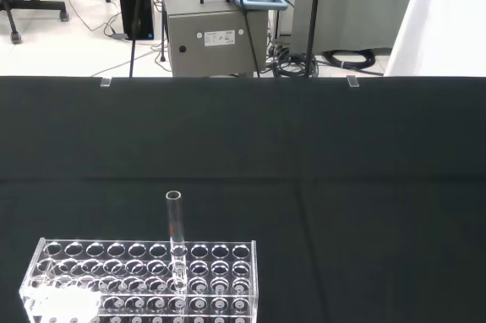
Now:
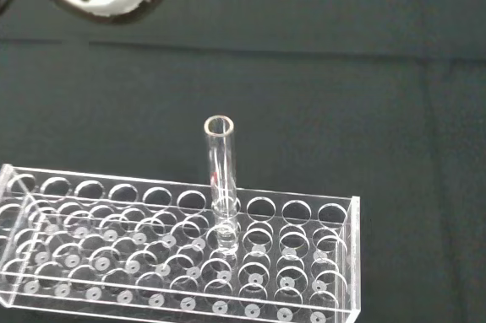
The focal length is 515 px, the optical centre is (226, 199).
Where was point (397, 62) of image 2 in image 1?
[280, 181]
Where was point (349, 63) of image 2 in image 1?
[251, 183]
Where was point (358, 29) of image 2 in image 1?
[255, 164]
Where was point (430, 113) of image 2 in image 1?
[302, 208]
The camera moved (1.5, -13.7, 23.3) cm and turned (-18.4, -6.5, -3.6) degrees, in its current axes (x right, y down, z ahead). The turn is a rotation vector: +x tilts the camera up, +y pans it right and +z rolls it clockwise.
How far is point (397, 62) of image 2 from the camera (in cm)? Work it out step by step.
Match in image 1: (280, 181)
Lens distortion: small
Without the rotation = (280, 181) rotated by (18.4, 6.5, 3.6) degrees = (353, 11)
Parallax in y = 11 - 62 = -51 px
Pixels from centre = 11 - 199 = -188 px
Depth = (focal length × move down - pixels from centre × move ahead) / parallax = (515 × (-13.7) - (-188) × 23.3) / (-51) = (-7055.5 - (-4380.4)) / (-51) = -2675.1 / (-51) = 52.5 cm
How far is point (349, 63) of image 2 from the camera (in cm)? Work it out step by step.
Match in image 1: (251, 183)
Lens distortion: small
Without the rotation = (251, 183) rotated by (18.4, 6.5, 3.6) degrees = (321, 12)
Parallax in y = 12 - 63 = -51 px
Pixels from centre = 12 - 199 = -187 px
Depth = (focal length × move down - pixels from centre × move ahead) / parallax = (515 × (-13.7) - (-187) × 23.3) / (-51) = (-7055.5 - (-4357.1)) / (-51) = -2698.4 / (-51) = 52.9 cm
